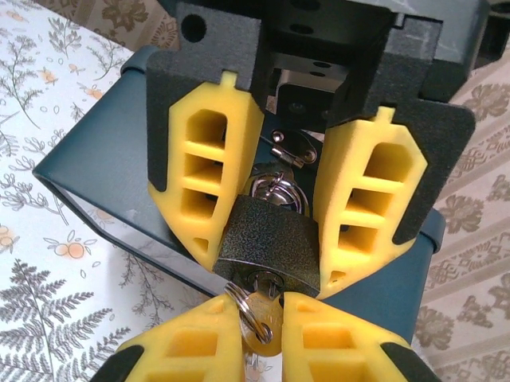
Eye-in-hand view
> Is the pointing axis of your fingers within 5 cm of the box near column 96, row 183?
(A) No
(B) Yes
A
> Which side of the fingers is the hasp near column 291, row 152 on, and how far over?
Right: 1.4 cm.
> how far to the key near column 263, row 328 from gripper tips in each direction
Right: 0.0 cm, down: 0.1 cm, back: 0.6 cm.
> With 10 cm more along my pointing direction, would I still be short of the hasp near column 291, row 152?
(A) No
(B) Yes
A
> Along the approach vector, what's the offset from the TCP to the padlock near column 267, row 243?
0.7 cm.
> How far vertically does the padlock near column 267, row 243 sit from the gripper's forward line, in the gripper's own frame?
Up: 1.9 cm.
> Compute the distance along the gripper's forward axis from the finger tips to the box near column 96, row 183.
(A) 6.0 cm
(B) 3.4 cm
B
> From the end effector's own viewpoint, up or down to point at the hasp near column 291, row 152?
(A) down
(B) up
B
